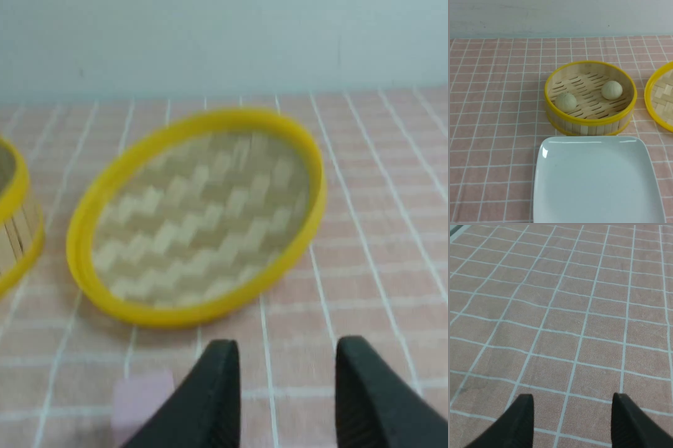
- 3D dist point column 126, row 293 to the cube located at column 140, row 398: 135 millimeters.
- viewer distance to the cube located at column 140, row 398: 331 millimeters.
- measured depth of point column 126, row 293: 454 millimeters.
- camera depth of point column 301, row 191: 458 millimeters.
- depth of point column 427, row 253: 477 millimeters.
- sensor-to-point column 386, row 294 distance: 439 millimeters.
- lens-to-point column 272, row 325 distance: 422 millimeters.
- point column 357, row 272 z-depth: 465 millimeters.
